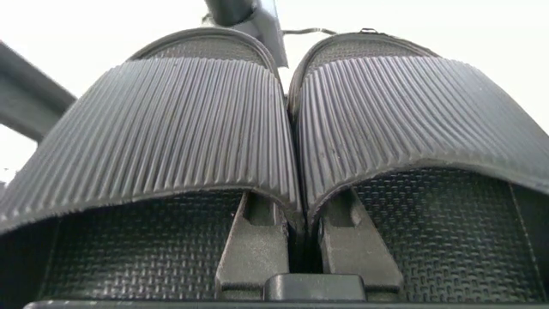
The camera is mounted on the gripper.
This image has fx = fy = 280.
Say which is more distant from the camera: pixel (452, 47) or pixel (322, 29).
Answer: Pixel (322, 29), by depth.
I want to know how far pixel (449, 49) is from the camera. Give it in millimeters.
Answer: Pixel (449, 49) sits about 676 millimeters away.
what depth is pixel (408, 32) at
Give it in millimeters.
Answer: Its depth is about 730 millimeters.
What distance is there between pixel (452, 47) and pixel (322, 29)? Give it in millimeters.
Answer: ~331 millimeters
